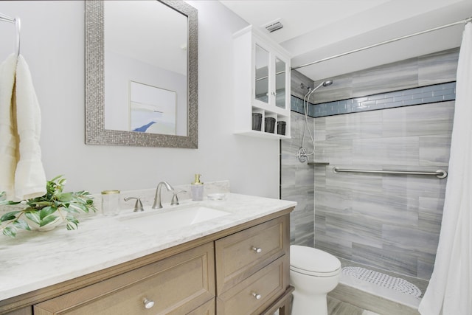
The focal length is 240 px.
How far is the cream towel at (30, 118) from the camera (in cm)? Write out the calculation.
Endpoints: (22, 55), (21, 199)
Real span: about 39.9 cm
Apparent span = sqrt((22 - 21)^2 + (199 - 55)^2) = 144 px
Depth = focal length * real span / apparent span = 240 * 39.9 / 144 = 66.5 cm
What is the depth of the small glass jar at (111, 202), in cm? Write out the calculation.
Endpoints: (110, 190), (110, 215)
Real span: about 11.4 cm
Apparent span = 215 - 190 = 25 px
Depth = focal length * real span / apparent span = 240 * 11.4 / 25 = 109.4 cm
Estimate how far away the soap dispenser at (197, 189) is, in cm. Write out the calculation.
Endpoints: (197, 173), (197, 201)
Real span: about 16.6 cm
Apparent span = 201 - 173 = 28 px
Depth = focal length * real span / apparent span = 240 * 16.6 / 28 = 142.3 cm
